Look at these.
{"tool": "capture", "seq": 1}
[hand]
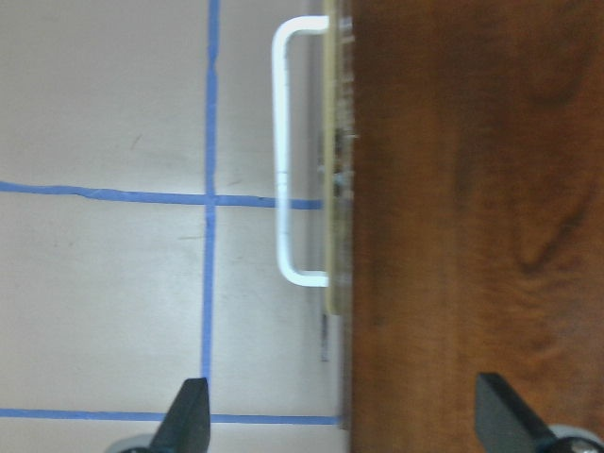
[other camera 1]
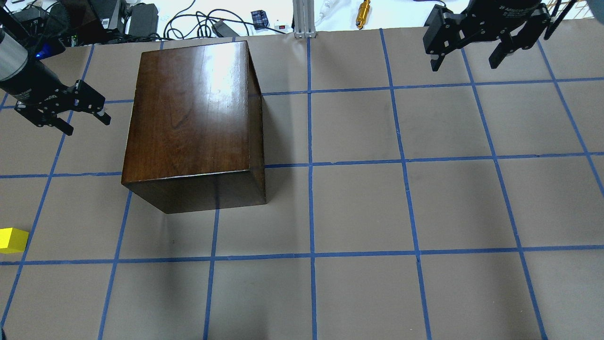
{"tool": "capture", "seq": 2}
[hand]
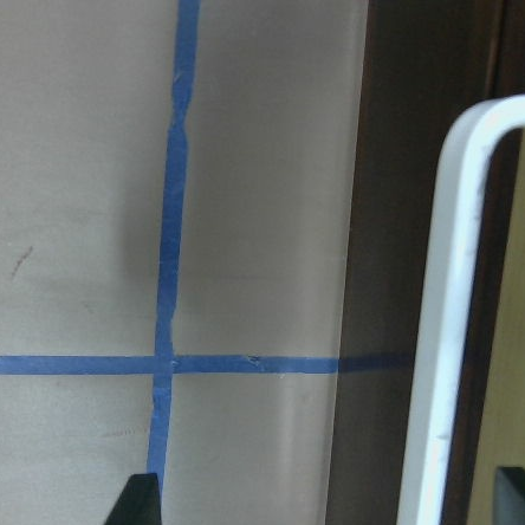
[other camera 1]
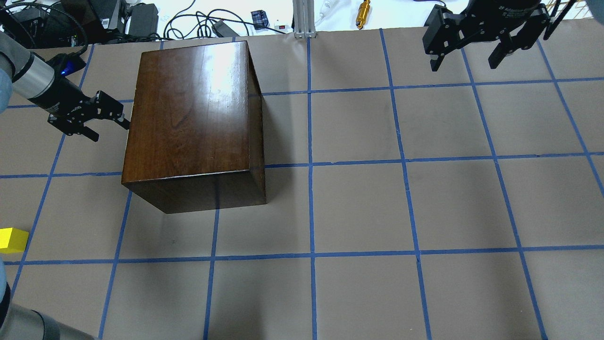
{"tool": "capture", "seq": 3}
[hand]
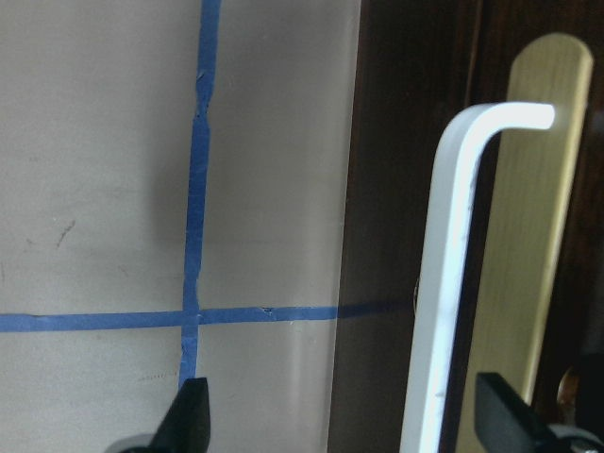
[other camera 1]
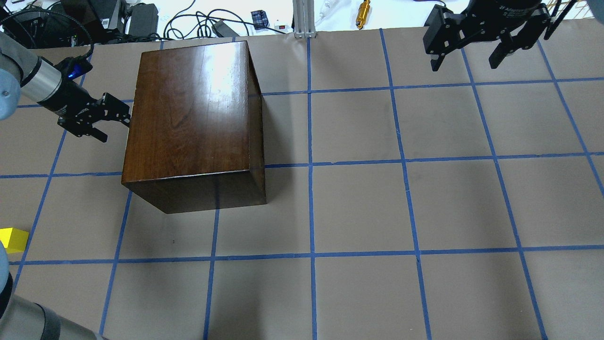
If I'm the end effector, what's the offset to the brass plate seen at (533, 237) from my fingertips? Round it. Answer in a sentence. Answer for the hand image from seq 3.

Relative to the gripper's fingertips, the brass plate seen at (533, 237) is positioned 2 inches right, 2 inches up and 1 inch back.

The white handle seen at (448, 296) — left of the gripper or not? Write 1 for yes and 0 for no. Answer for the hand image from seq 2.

0

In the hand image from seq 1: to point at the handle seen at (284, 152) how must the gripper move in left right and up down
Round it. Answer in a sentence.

For a straight-on approach to the handle seen at (284, 152), shift the end effector 1 inch left and 4 inches up.

